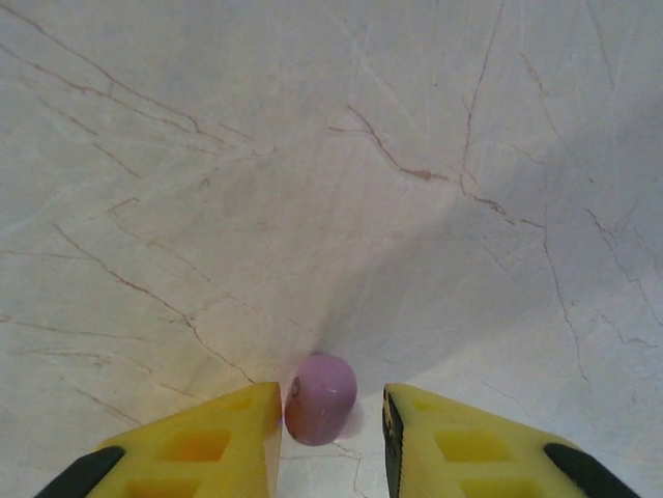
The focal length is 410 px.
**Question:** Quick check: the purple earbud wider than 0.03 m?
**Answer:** no

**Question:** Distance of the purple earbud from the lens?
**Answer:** 0.090 m

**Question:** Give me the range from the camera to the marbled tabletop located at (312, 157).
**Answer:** 0.074 m

